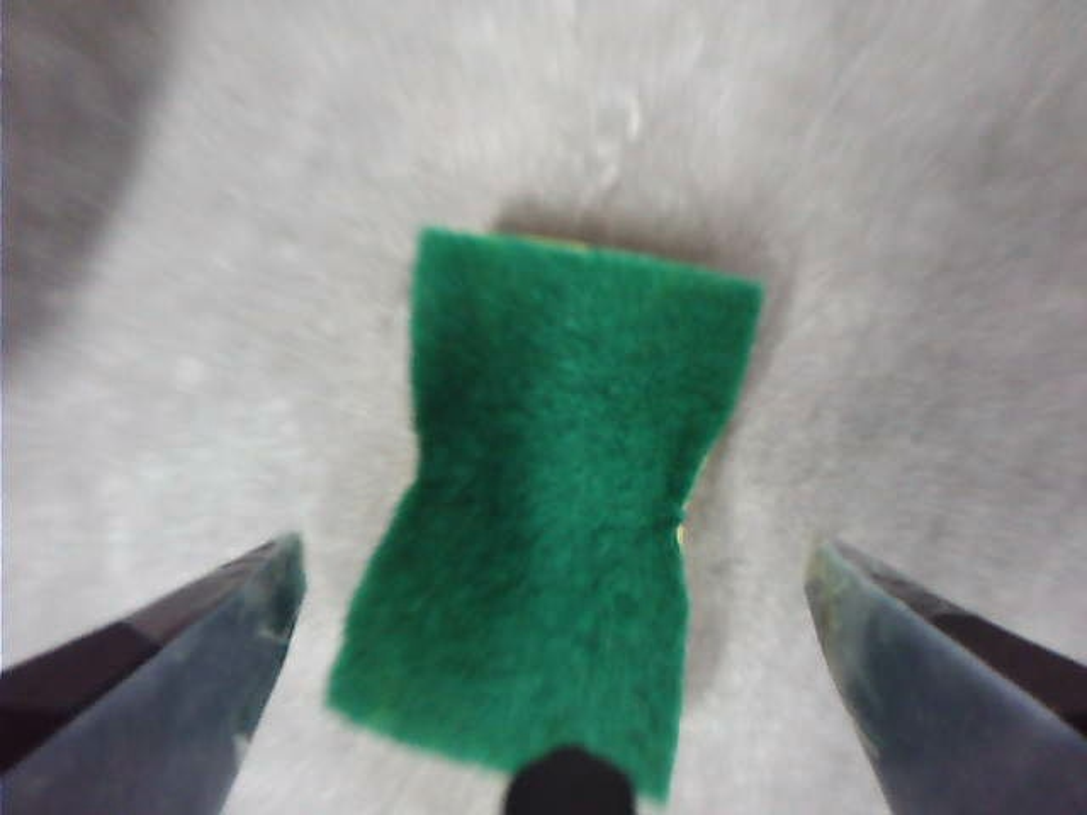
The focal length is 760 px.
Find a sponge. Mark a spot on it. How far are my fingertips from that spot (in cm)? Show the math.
Where the fingertips would meet: at (556, 552), depth ≈ 13.4 cm
Sponge: at (515, 632), depth ≈ 14.3 cm
Ahead = object depth - fingertip depth = 14.3 - 13.4 = 0.9 cm
Right of the fingertips ≈ -0.8 cm
Down from the fingertips ≈ 1.7 cm
Straight-line distance = √(ahead² + right² + down²) = √(0.9² + (-0.8)² + 1.7²) = 2.1 cm
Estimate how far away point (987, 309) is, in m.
0.17
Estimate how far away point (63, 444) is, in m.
0.18
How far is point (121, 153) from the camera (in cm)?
18.6
